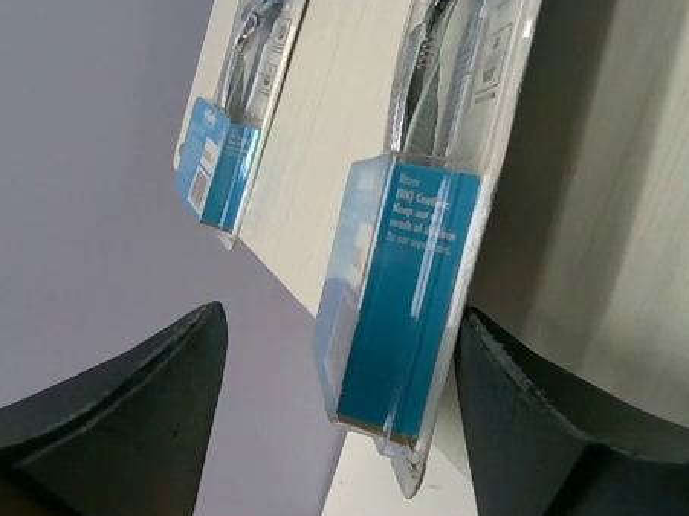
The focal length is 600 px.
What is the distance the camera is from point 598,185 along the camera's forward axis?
15.8cm

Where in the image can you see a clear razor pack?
(402, 270)

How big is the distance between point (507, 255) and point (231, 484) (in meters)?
0.71

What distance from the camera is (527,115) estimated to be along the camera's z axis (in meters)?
0.18

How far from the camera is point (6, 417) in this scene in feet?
0.27

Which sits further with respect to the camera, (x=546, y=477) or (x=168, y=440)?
(x=168, y=440)

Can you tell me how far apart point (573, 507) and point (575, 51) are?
14.2 centimetres

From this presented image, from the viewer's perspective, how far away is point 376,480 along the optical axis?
2.585ft

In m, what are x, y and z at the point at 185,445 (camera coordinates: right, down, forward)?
(-0.031, 0.037, 0.119)

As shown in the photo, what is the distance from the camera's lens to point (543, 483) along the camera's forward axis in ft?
0.26

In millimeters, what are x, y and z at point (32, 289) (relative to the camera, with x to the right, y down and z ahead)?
(-313, 31, 610)

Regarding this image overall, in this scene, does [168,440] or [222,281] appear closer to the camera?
[168,440]

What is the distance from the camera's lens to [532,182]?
178 millimetres

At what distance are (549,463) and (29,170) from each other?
0.60 m

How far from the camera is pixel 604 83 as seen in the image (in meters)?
0.16

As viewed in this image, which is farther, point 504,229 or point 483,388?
point 504,229

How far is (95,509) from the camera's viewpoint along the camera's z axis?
0.08m

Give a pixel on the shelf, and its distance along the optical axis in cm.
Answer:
[669,104], 14.4 cm

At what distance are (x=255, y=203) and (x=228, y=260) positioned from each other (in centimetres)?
34.8
